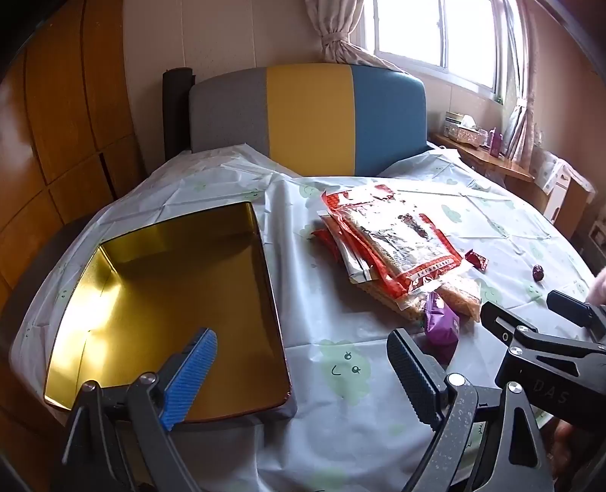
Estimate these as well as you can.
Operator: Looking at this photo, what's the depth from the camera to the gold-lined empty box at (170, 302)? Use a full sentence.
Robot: The gold-lined empty box at (170, 302) lies at roughly 247 mm from the camera.
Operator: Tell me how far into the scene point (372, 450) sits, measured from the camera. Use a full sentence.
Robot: The distance between the camera and point (372, 450) comes out to 122 mm.
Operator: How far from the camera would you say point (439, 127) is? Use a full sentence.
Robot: Point (439, 127) is at a depth of 1153 mm.
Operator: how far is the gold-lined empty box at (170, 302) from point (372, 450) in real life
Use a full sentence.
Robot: The straight-line distance between point (372, 450) and the gold-lined empty box at (170, 302) is 267 mm.
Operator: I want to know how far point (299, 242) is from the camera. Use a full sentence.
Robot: Point (299, 242) sits 315 mm from the camera.
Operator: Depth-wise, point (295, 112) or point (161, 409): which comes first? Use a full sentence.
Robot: Comparing point (295, 112) with point (161, 409), the nearer to the camera is point (161, 409).
